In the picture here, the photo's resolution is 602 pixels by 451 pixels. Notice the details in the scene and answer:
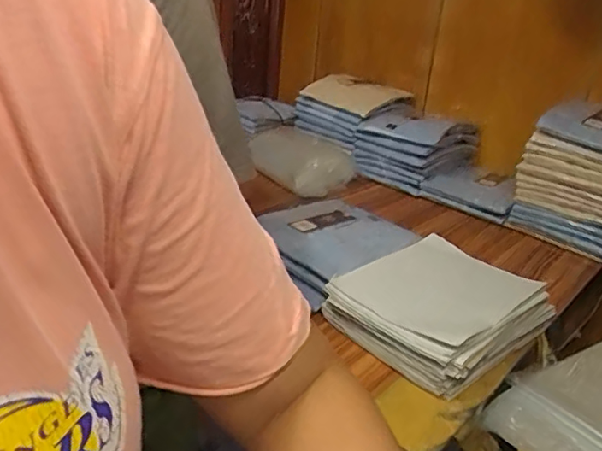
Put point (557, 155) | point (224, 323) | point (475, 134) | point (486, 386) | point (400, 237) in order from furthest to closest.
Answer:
point (475, 134) → point (557, 155) → point (400, 237) → point (486, 386) → point (224, 323)

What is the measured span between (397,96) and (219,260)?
1378mm

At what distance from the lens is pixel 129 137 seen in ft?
0.696

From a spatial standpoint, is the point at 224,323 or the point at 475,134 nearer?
the point at 224,323

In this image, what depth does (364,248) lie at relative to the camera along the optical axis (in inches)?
33.44

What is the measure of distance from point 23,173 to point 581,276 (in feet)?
3.681

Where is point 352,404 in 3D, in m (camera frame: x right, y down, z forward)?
(0.028, 0.097, 0.301)

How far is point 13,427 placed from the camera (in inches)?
7.11

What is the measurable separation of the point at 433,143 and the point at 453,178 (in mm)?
96

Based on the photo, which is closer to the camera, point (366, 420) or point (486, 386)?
point (366, 420)

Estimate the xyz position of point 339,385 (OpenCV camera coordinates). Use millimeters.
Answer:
(21, 89, 308)

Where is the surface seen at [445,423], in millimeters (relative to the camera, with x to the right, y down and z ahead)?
(162, 220, 615)

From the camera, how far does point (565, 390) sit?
0.677 meters

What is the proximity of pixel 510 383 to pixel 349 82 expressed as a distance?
1058mm

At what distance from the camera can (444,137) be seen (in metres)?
1.260

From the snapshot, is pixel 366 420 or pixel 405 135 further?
pixel 405 135

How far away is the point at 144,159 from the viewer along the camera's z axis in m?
0.221

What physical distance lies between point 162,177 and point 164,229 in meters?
0.023

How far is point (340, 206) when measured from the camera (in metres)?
0.975

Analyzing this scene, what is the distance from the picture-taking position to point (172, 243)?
0.242 metres

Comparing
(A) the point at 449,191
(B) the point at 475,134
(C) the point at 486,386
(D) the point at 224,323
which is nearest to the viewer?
(D) the point at 224,323

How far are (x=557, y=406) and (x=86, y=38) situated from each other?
65.2 cm

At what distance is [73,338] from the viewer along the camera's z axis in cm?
20.2
